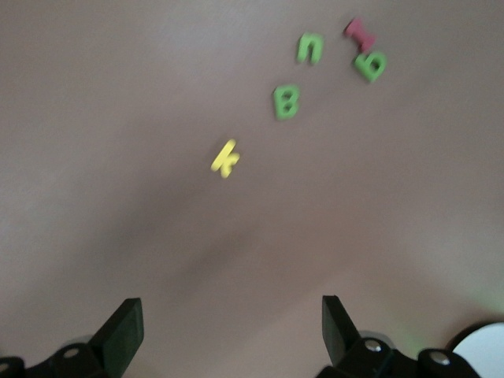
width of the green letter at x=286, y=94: 2.5 centimetres
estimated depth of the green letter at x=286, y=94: 32.3 centimetres
